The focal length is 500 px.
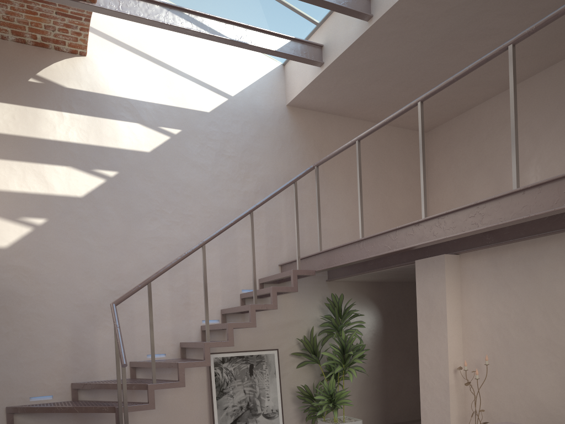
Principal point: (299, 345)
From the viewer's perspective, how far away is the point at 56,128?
16.8 feet

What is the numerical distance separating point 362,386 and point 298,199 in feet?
8.68

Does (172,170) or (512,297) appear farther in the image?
(172,170)

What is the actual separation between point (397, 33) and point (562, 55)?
198 cm

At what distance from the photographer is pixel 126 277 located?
215 inches

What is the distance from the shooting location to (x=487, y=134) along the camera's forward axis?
21.3 ft

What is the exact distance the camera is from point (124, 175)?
5.45 m

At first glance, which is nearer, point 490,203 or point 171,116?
point 490,203

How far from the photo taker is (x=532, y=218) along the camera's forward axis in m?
3.18

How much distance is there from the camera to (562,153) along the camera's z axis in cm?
561

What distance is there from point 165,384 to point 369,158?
4350 millimetres

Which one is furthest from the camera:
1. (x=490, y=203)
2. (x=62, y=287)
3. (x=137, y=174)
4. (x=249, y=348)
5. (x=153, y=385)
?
(x=249, y=348)

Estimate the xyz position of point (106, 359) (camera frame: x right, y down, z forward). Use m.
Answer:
(-2.07, 0.15, 5.37)

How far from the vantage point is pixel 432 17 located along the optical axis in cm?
468

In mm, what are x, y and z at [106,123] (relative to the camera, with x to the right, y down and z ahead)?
(-2070, -2374, 5358)

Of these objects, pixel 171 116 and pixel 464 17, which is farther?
pixel 171 116

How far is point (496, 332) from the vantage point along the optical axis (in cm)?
432

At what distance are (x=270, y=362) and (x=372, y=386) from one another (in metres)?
1.68

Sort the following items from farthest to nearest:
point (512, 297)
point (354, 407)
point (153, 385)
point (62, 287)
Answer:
point (354, 407) → point (62, 287) → point (153, 385) → point (512, 297)

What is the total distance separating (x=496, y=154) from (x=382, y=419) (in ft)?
12.5

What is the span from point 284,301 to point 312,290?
440 millimetres

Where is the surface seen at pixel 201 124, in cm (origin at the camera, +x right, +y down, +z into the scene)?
(-115, -258, 585)

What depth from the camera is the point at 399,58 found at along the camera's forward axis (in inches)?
211
